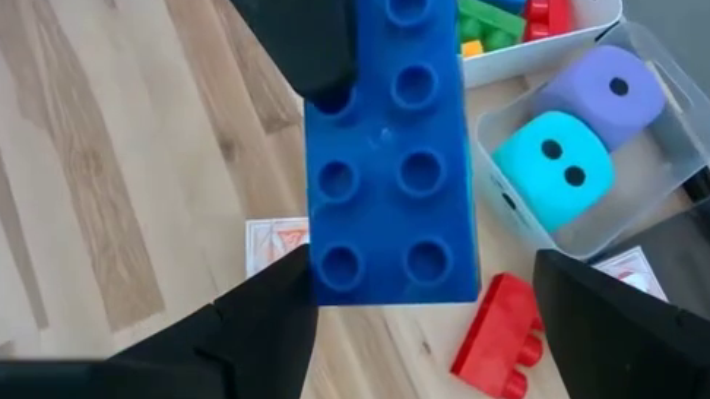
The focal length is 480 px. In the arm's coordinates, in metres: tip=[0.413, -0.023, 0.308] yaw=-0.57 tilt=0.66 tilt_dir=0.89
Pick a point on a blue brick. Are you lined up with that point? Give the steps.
Blue brick: pixel (392, 139)
Where the gripper would land, going straight down: (430, 265)
Error right in the picture ~ -0.012 m
Error up in the picture ~ 0.020 m
Picture right, in the arm's axes = (cos(yaw), sin(yaw)) = (cos(-0.57), sin(-0.57)) = (0.842, -0.540)
Picture up, in the arm's axes = (-sin(yaw), cos(yaw)) = (0.540, 0.842)
Move = error right * picture right + error up * picture up = -0.012 * (0.842, -0.540) + 0.020 * (0.540, 0.842) = (0.001, 0.023) m
Target = tip + move = (0.413, -0.023) + (0.001, 0.023) = (0.414, 0.000) m
Length of the move = sqrt(0.001**2 + 0.023**2) = 0.023 m
Lined up (within 0.02 m)? 0.023 >= 0.02, so no
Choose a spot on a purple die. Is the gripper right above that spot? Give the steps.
Purple die: pixel (604, 88)
Where the gripper would land, going straight down: (430, 265)
Error right in the picture ~ 0.191 m
Error up in the picture ~ 0.177 m
Picture right, in the arm's axes = (cos(yaw), sin(yaw)) = (cos(-0.57), sin(-0.57)) = (0.842, -0.540)
Picture up, in the arm's axes = (-sin(yaw), cos(yaw)) = (0.540, 0.842)
Move = error right * picture right + error up * picture up = 0.191 * (0.842, -0.540) + 0.177 * (0.540, 0.842) = (0.256, 0.046) m
Target = tip + move = (0.413, -0.023) + (0.256, 0.046) = (0.669, 0.023) m
Length of the move = sqrt(0.256**2 + 0.046**2) = 0.260 m
Lined up (within 0.02 m)? 0.260 >= 0.02, so no
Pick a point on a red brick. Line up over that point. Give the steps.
Red brick: pixel (501, 336)
Where the gripper would land, going straight down: (430, 265)
Error right in the picture ~ 0.109 m
Error up in the picture ~ -0.019 m
Picture right, in the arm's axes = (cos(yaw), sin(yaw)) = (cos(-0.57), sin(-0.57)) = (0.842, -0.540)
Picture up, in the arm's axes = (-sin(yaw), cos(yaw)) = (0.540, 0.842)
Move = error right * picture right + error up * picture up = 0.109 * (0.842, -0.540) + (-0.019) * (0.540, 0.842) = (0.082, -0.075) m
Target = tip + move = (0.413, -0.023) + (0.082, -0.075) = (0.495, -0.098) m
Length of the move = sqrt(0.082**2 + (-0.075)**2) = 0.111 m
Lined up before the move (within 0.02 m)? 0.111 >= 0.02, so no
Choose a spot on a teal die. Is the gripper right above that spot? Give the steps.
Teal die: pixel (552, 168)
Where the gripper would land, going straight down: (430, 265)
Error right in the picture ~ 0.140 m
Error up in the picture ~ 0.106 m
Picture right, in the arm's axes = (cos(yaw), sin(yaw)) = (cos(-0.57), sin(-0.57)) = (0.842, -0.540)
Picture up, in the arm's axes = (-sin(yaw), cos(yaw)) = (0.540, 0.842)
Move = error right * picture right + error up * picture up = 0.140 * (0.842, -0.540) + 0.106 * (0.540, 0.842) = (0.175, 0.014) m
Target = tip + move = (0.413, -0.023) + (0.175, 0.014) = (0.588, -0.009) m
Length of the move = sqrt(0.175**2 + 0.014**2) = 0.176 m
Lined up (within 0.02 m)? 0.176 >= 0.02, so no
